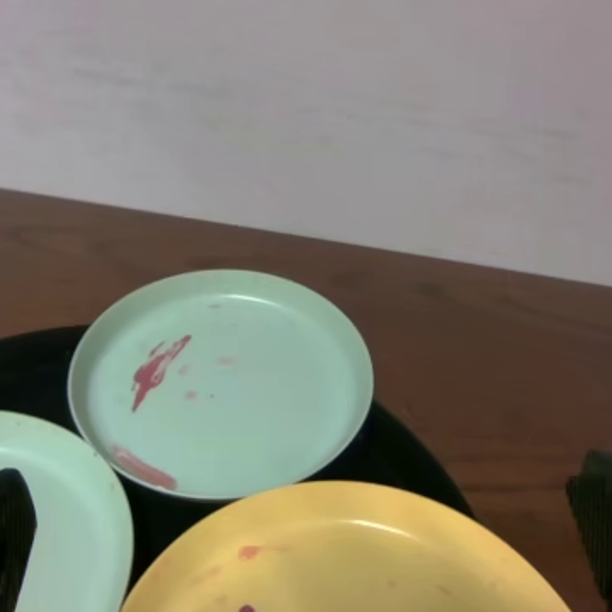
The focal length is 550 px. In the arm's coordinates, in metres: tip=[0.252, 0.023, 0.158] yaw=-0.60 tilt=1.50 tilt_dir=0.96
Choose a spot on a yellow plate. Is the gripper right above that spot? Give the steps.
Yellow plate: pixel (342, 536)
Going straight down, the gripper lands: below the picture
Offset right in the picture ≈ 0.044 m
Offset up in the picture ≈ 0.115 m
Picture right, in the arm's axes = (cos(yaw), sin(yaw)) = (cos(-0.60), sin(-0.60)) = (0.825, -0.565)
Picture up, in the arm's axes = (-sin(yaw), cos(yaw)) = (0.565, 0.825)
Move = offset right · picture right + offset up · picture up = 0.044 · (0.825, -0.565) + 0.115 · (0.565, 0.825) = (0.101, 0.070) m
Target = tip + move = (0.252, 0.023) + (0.101, 0.070) = (0.353, 0.093) m
Distance to move = √(0.101² + 0.070²) = 0.123 m
Lined up (within 0.02 m)? 0.123 ≥ 0.02, so no
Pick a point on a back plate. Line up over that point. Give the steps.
Back plate: pixel (221, 383)
Going straight down, the gripper lands: below the picture
Offset right in the picture ≈ -0.027 m
Offset up in the picture ≈ 0.223 m
Picture right, in the arm's axes = (cos(yaw), sin(yaw)) = (cos(-0.60), sin(-0.60)) = (0.825, -0.565)
Picture up, in the arm's axes = (-sin(yaw), cos(yaw)) = (0.565, 0.825)
Move = offset right · picture right + offset up · picture up = -0.027 · (0.825, -0.565) + 0.223 · (0.565, 0.825) = (0.104, 0.199) m
Target = tip + move = (0.252, 0.023) + (0.104, 0.199) = (0.356, 0.222) m
Distance to move = √(0.104² + 0.199²) = 0.225 m
Lined up already (within 0.02 m)? 0.225 ≥ 0.02, so no
